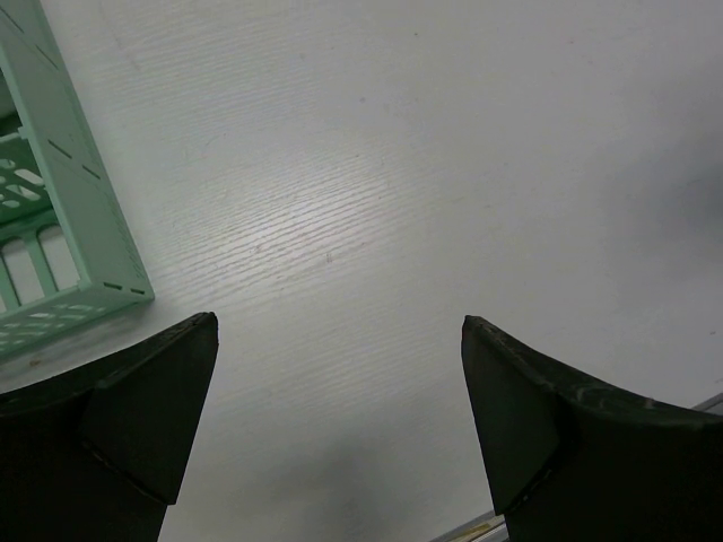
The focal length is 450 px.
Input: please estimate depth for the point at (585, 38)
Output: The camera is separated from the point at (585, 38) by 35.7 cm.
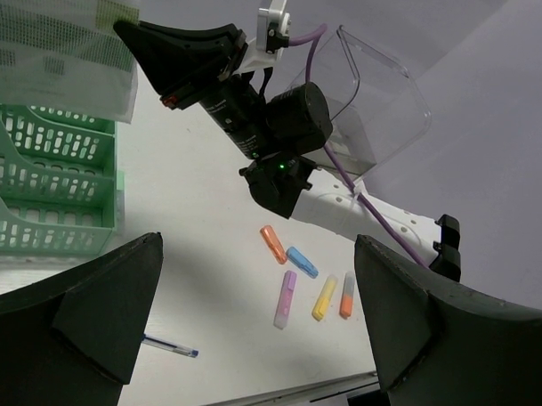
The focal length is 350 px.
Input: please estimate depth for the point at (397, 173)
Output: The camera is separated from the point at (397, 173) by 105.7 cm.
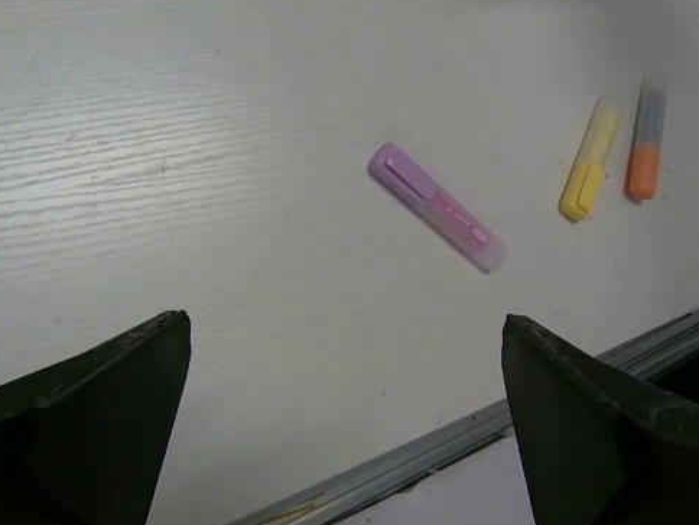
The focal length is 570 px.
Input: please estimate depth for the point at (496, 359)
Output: The camera is separated from the point at (496, 359) by 40.1 cm.
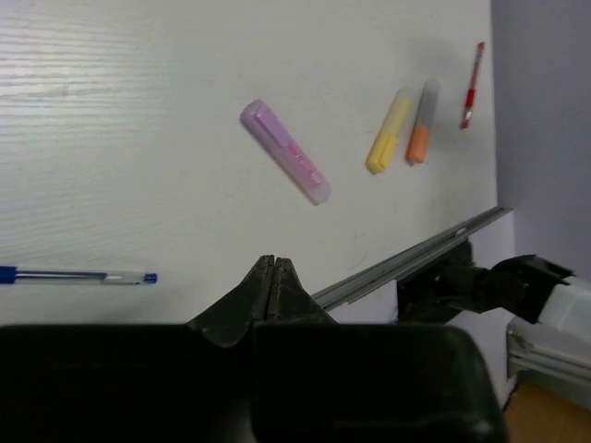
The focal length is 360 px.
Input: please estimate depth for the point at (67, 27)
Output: The camera is separated from the point at (67, 27) by 22.2 cm.
